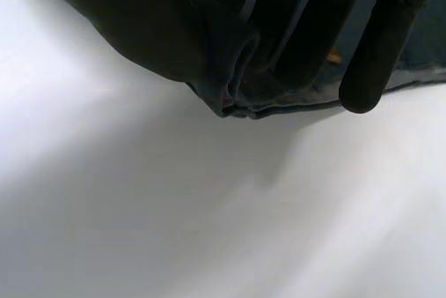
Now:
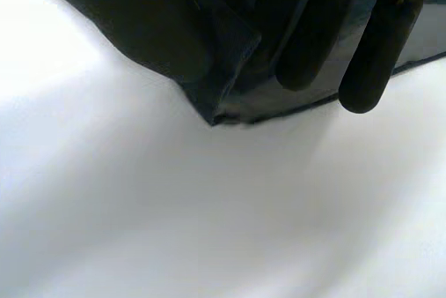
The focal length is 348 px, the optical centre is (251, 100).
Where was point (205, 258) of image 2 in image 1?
out of view
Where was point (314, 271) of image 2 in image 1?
out of view
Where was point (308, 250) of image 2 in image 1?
out of view
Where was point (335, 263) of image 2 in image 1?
out of view
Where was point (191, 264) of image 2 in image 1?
out of view
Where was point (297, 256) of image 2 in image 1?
out of view
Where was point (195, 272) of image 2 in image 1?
out of view
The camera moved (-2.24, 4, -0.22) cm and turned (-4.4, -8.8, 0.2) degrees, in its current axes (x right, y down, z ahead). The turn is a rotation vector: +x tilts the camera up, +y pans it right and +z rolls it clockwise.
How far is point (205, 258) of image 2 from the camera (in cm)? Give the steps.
Same point in image 1: out of view, so can't triangulate
Estimated depth ≈ 23.7 cm
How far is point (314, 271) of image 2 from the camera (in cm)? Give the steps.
Same point in image 1: out of view, so can't triangulate
Estimated depth ≈ 24.3 cm
